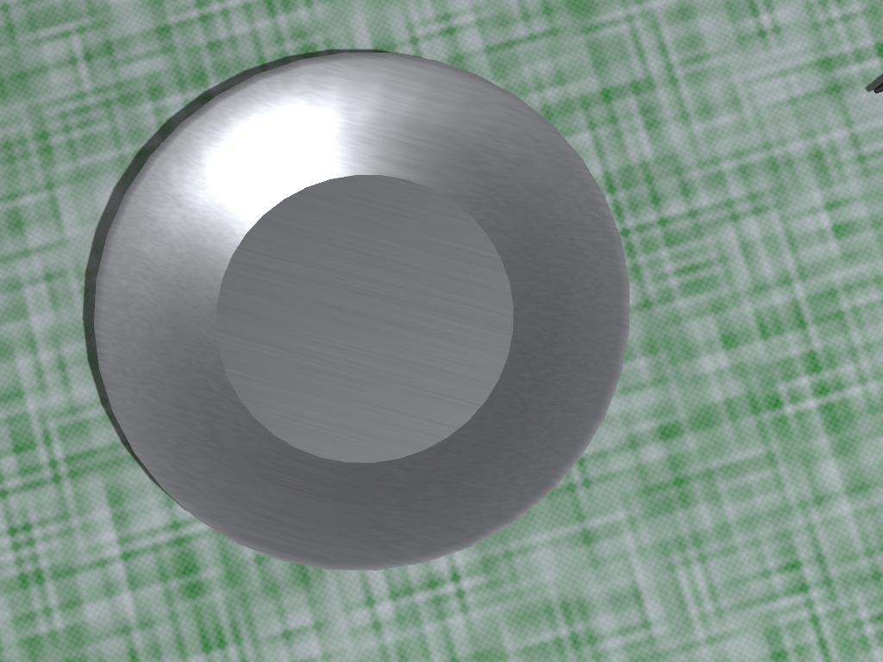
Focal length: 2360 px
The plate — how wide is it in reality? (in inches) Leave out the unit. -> 7.0
